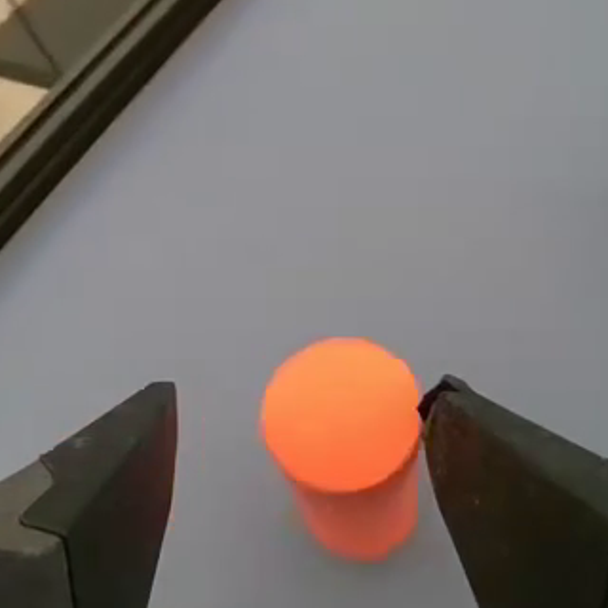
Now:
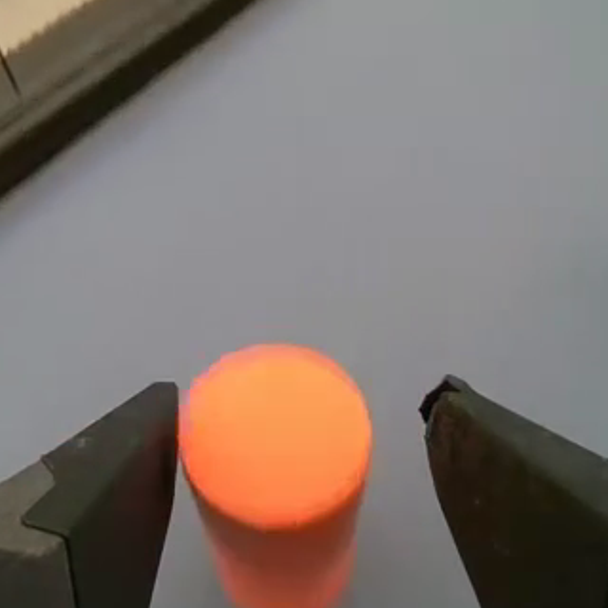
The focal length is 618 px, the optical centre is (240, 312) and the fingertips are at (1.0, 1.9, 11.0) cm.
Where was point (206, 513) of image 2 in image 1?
[291, 481]
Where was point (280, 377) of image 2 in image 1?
[339, 364]
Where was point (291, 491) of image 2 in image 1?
[356, 460]
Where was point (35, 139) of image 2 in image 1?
[78, 124]
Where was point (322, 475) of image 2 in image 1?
[382, 446]
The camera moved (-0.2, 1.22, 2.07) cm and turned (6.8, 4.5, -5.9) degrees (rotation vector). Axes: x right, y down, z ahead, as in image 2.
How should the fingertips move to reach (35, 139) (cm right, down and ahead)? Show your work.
Same point in image 1: (78, 124)
Lens distortion: small
Corrected for the turn = (78, 124) rotated by (-6.8, -4.5, 5.9) degrees = (47, 181)
Parallax in y = 181 - 139 = 42 px
Pixels from centre = 181 - 312 = -131 px
Depth = (focal length × move down - pixels from centre × move ahead) / parallax = (618 × 1.22 - (-131) × 2.07) / 42 = (753.96 - (-271.17)) / 42 = 1025.13 / 42 = 24.4 cm
Right of the camera = (x - centre x) × depth / focal length = (35 - 240) × 24.4 / 618 = -8.1 cm
Down from the camera = (y - centre y) × depth / focal length = (139 - 312) × 24.4 / 618 = -6.8 cm
Offset = (right, down, depth) - fingertips = (-8.1, -6.8, 24.4) - (1.0, 1.9, 11.0) = (-9.1, -8.7, 13.4) cm
Between the fingers? no
